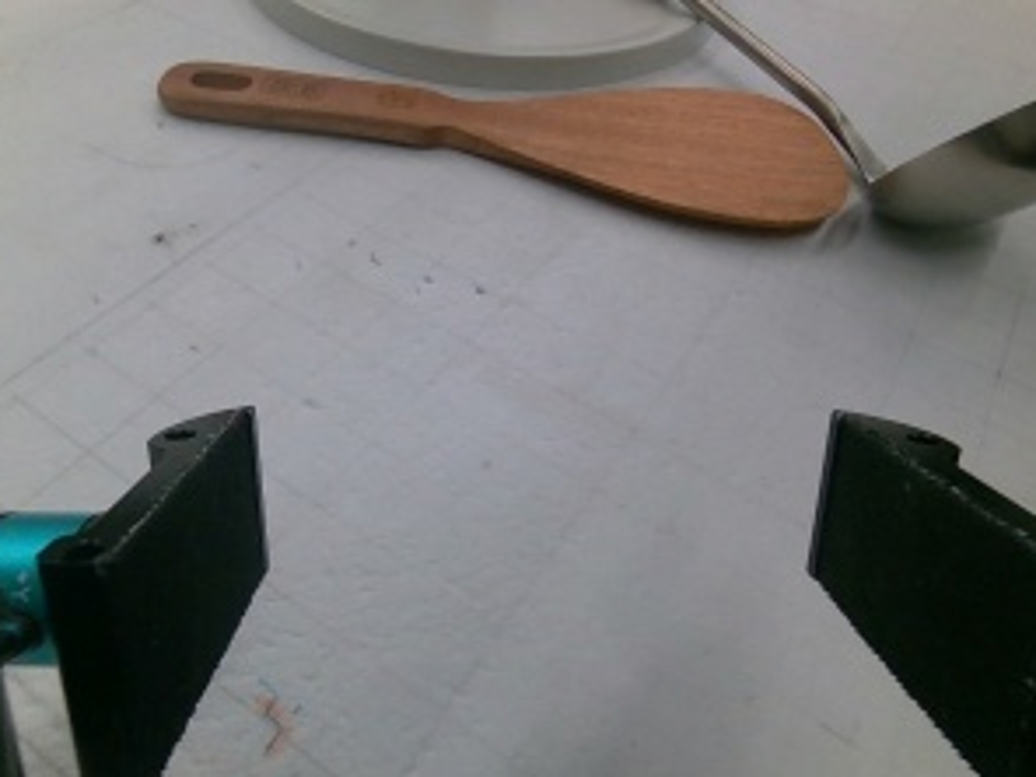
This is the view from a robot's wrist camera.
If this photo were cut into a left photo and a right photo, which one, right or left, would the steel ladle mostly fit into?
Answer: Right
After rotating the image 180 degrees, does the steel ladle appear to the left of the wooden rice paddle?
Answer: Yes
